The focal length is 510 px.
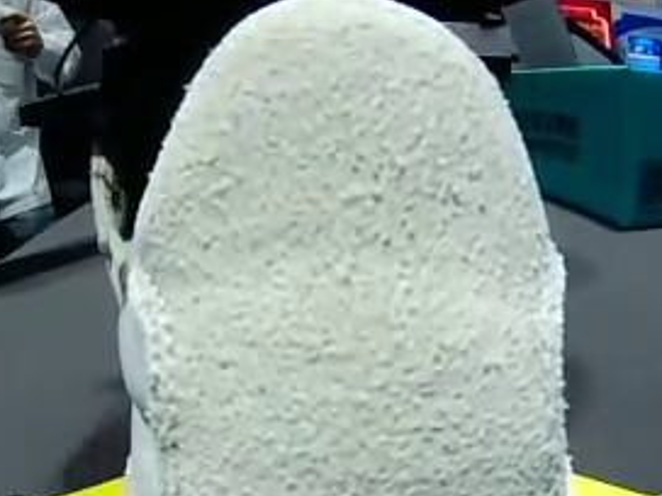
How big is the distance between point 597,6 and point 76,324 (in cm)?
710.8

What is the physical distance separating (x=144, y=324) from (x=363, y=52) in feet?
0.154

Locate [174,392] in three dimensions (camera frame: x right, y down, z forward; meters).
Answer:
(-0.020, 0.018, 0.062)

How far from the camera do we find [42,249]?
53.3 cm

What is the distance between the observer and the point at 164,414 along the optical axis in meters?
0.062

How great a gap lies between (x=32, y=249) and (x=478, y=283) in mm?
600

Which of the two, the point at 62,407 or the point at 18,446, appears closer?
the point at 18,446

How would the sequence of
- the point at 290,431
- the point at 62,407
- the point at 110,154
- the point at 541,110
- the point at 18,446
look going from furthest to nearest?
the point at 541,110 → the point at 62,407 → the point at 18,446 → the point at 110,154 → the point at 290,431

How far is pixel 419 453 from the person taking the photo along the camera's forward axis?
0.059 metres

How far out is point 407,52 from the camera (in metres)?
0.067

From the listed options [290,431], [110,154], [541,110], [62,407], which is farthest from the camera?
[541,110]

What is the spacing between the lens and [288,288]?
6.4 centimetres

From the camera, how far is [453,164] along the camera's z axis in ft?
0.219

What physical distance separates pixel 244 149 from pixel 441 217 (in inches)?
1.07

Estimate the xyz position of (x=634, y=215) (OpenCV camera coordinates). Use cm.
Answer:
(25.9, -3.2, 38.9)

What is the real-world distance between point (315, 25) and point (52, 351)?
28.1 centimetres

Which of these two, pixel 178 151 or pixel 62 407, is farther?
pixel 62 407

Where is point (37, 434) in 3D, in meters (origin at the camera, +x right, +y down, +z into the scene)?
(-0.132, 0.081, 0.194)

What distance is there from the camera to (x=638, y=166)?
0.377 meters

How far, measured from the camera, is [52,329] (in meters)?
0.309

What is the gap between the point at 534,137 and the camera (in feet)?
1.768

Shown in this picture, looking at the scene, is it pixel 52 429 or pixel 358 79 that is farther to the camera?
pixel 52 429
